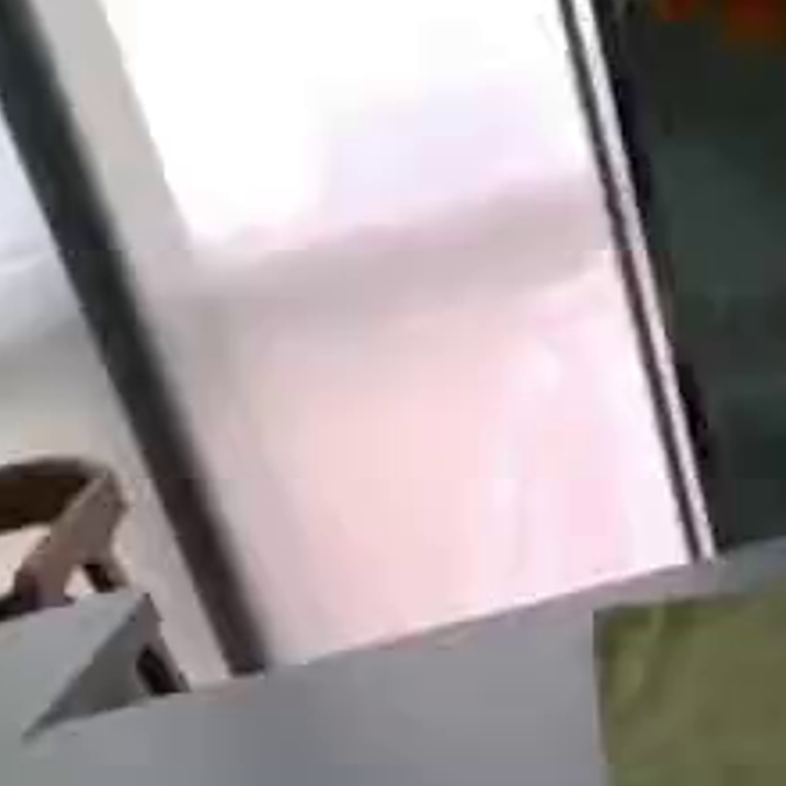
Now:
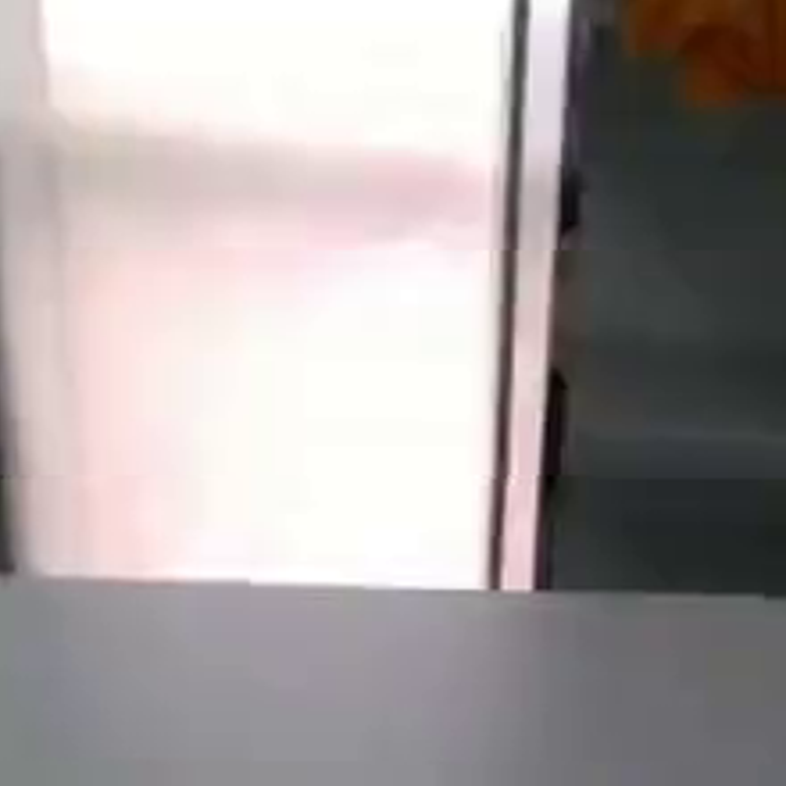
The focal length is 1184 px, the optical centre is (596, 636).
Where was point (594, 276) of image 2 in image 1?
[715, 248]
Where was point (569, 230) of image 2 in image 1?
[656, 212]
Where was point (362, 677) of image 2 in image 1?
[515, 697]
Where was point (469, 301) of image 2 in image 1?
[608, 313]
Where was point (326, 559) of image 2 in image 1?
[546, 597]
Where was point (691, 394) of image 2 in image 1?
out of view
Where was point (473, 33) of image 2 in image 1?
[537, 59]
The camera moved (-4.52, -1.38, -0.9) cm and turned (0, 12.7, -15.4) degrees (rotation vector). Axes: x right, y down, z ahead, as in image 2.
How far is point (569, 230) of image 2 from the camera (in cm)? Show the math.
Same point in image 1: (656, 212)
Lens distortion: small
With the camera's turn undone = (656, 212) rotated by (0, -12.7, 15.4) degrees = (507, 207)
Parallax in x = 507 − 569 = -62 px
Pixels from centre = 507 − 596 = -89 px
Depth = (focal length × move right − pixels from centre × move ahead) / parallax = (1184 × (-4.52) − (-89) × (-0.9)) / (-62) = (-5351.68 − 80.1) / (-62) = -5431.78 / (-62) = 87.6 cm
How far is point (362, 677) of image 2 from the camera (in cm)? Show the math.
Same point in image 1: (515, 697)
Lens distortion: small
With the camera's turn undone = (515, 697) rotated by (0, -12.7, 15.4) degrees = (232, 639)
Parallax in x = 232 − 362 = -130 px
Pixels from centre = 232 − 596 = -364 px
Depth = (focal length × move right − pixels from centre × move ahead) / parallax = (1184 × (-4.52) − (-364) × (-0.9)) / (-130) = (-5351.68 − 327.6) / (-130) = -5679.28 / (-130) = 43.7 cm
